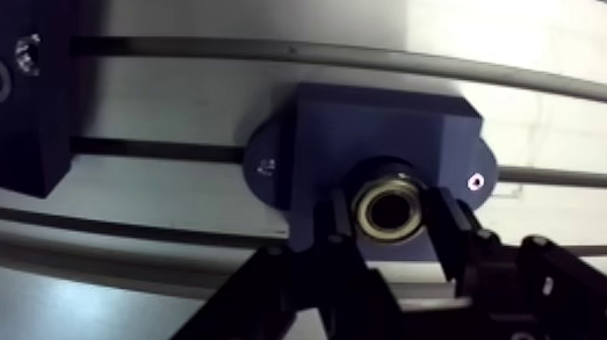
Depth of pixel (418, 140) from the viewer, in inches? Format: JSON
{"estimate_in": 6.8}
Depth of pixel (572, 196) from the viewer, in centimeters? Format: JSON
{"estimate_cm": 21.4}
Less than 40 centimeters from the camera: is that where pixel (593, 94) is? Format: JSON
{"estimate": true}
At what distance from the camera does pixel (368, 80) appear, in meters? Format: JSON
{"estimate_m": 0.187}
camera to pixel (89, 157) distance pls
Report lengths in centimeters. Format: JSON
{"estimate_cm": 20.6}
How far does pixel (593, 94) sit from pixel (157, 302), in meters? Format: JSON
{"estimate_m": 0.262}
